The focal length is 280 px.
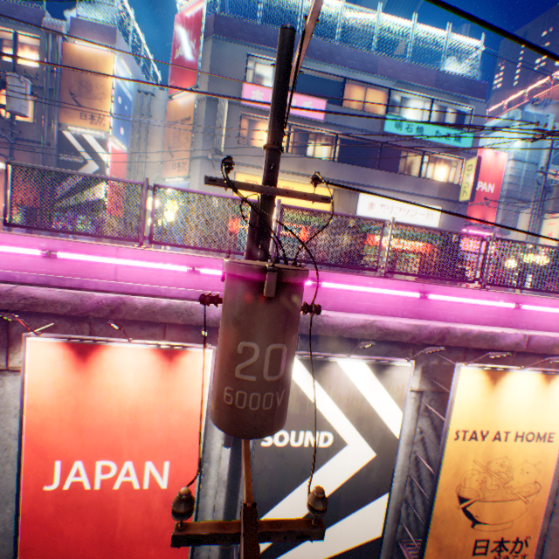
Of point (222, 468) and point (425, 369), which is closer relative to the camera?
point (222, 468)

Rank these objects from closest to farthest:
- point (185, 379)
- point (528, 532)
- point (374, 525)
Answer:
point (185, 379) → point (374, 525) → point (528, 532)

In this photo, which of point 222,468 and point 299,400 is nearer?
point 299,400

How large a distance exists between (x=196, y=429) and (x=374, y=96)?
19090 millimetres

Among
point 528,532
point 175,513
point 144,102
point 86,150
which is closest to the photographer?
point 175,513

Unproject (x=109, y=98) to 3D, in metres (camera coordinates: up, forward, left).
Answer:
(10.43, 16.08, 9.77)

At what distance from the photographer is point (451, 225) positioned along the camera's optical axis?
57.2 ft

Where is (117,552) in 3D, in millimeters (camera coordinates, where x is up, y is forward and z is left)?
(-4456, 4562, 2645)

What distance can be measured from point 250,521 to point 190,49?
64.6ft

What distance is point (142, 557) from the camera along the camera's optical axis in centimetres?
464

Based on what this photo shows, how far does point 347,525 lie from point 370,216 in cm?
1485

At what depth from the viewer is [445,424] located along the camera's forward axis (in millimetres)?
5262

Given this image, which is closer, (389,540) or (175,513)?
(175,513)

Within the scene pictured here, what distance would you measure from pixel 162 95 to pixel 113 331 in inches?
835

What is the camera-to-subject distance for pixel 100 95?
16000 mm

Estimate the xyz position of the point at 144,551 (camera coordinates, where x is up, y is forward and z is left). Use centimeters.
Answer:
(-451, 463, 223)

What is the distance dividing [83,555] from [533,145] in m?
28.7

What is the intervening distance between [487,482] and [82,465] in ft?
24.1

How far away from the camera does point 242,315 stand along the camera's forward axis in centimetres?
250

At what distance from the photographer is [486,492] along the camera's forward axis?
555 cm

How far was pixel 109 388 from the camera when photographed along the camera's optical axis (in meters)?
4.25

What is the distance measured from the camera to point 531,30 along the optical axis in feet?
192

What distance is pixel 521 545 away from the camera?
585 cm
